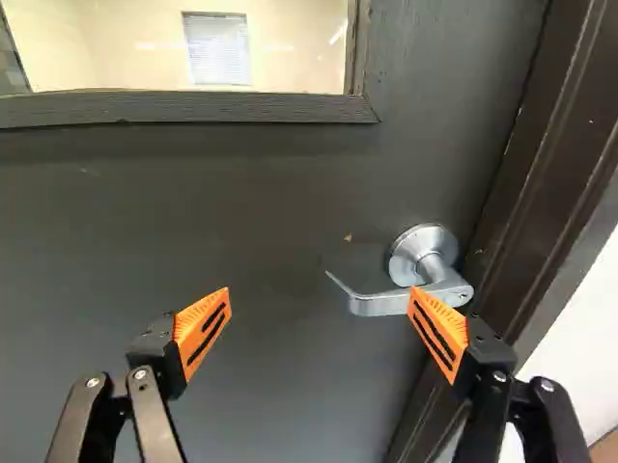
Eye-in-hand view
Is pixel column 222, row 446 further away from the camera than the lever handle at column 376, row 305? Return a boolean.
true

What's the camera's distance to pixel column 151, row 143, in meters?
roughly 0.179 m

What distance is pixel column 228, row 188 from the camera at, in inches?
roughly 8.0 in

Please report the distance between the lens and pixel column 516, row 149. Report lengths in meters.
roughly 0.213 m

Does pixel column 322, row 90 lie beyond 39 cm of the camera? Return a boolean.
false

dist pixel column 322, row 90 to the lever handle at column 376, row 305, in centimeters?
roughly 18.9 cm

